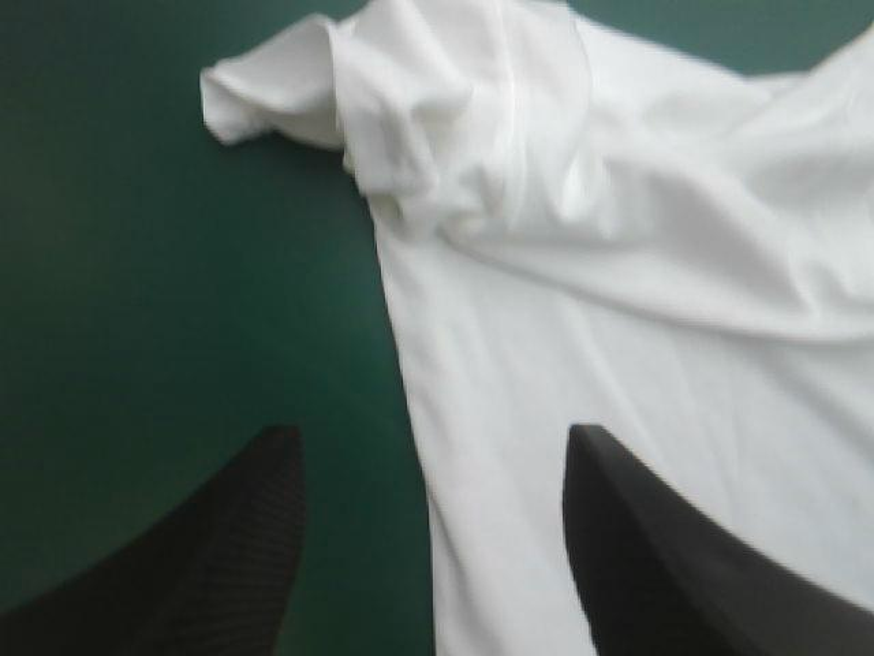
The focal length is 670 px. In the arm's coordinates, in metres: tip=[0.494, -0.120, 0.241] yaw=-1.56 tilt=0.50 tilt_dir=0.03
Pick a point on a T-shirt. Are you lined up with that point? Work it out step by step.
T-shirt: at (615, 245)
Spot straight below the gripper: (440, 424)
Error right in the image ≈ 0.075 m
Error up in the image ≈ 0.071 m
Image right, in the arm's axes = (cos(yaw), sin(yaw)) = (cos(-1.56), sin(-1.56)) = (0.011, -1.000)
Image up, in the arm's axes = (-sin(yaw), cos(yaw)) = (1.000, 0.011)
Move = error right * image right + error up * image up = 0.075 * (0.011, -1.000) + 0.071 * (1.000, 0.011) = (0.072, -0.074) m
Target = tip + move = (0.494, -0.120) + (0.072, -0.074) = (0.566, -0.194) m
Length of the move = sqrt(0.072^2 + (-0.074)^2) = 0.103 m
Lined up (within 0.02 m)? 0.103 >= 0.02, so no
